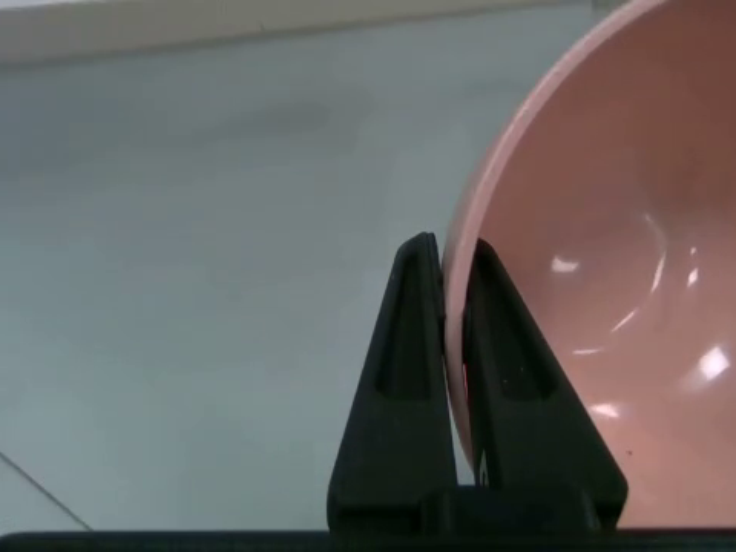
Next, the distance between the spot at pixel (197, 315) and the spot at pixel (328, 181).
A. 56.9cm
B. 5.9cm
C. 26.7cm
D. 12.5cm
D
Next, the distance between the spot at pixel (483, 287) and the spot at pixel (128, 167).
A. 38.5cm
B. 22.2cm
B
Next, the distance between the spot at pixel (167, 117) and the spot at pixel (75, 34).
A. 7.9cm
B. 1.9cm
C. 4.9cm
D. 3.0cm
C
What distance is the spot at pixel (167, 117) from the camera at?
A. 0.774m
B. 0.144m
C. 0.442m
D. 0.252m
D
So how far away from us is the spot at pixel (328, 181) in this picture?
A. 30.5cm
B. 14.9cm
A
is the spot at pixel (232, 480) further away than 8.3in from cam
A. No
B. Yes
B
